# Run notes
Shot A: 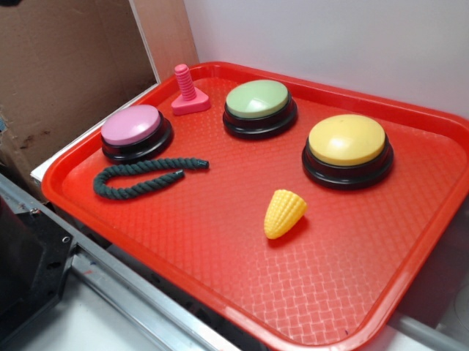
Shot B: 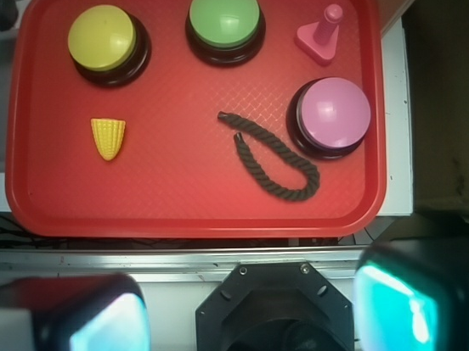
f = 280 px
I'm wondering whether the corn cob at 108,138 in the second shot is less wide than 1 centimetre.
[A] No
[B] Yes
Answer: A
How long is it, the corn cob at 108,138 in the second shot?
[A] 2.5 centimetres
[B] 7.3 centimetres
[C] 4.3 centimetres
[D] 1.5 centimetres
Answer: C
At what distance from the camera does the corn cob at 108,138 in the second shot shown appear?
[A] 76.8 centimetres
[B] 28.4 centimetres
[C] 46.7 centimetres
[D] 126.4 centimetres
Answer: B
